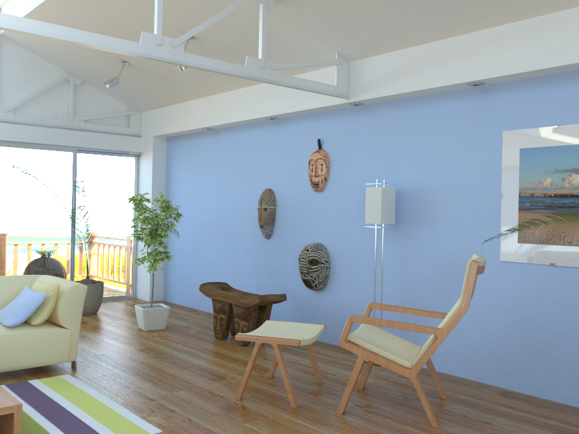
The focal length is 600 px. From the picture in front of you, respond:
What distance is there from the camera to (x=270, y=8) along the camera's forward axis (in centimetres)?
461

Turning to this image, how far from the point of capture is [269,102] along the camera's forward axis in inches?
237

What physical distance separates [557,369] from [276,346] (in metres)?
1.89

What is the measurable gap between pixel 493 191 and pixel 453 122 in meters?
0.65

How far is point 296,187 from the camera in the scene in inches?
237

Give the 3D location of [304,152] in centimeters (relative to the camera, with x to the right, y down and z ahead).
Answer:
(15, -65, 592)

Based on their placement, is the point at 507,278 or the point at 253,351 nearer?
the point at 253,351

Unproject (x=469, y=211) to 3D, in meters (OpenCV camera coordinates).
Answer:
(1.36, -0.04, 4.49)

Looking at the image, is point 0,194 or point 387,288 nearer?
point 387,288

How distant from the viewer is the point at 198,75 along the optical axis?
6433 millimetres

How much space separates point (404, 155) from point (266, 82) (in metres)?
1.31

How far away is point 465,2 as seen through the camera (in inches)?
156

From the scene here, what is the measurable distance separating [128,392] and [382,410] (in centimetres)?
169

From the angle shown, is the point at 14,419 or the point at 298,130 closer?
the point at 14,419

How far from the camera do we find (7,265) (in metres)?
7.15

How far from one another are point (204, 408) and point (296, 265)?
2.45 meters

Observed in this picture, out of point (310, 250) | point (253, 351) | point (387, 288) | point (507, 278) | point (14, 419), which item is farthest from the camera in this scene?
point (310, 250)

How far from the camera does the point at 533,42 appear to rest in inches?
153

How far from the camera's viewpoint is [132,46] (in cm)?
388

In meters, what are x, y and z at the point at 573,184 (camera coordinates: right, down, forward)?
(1.86, -0.21, 3.88)

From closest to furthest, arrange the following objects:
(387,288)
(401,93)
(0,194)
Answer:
(401,93) → (387,288) → (0,194)

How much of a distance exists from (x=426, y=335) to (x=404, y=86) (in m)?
2.00

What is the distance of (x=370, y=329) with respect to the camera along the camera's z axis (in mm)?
4052
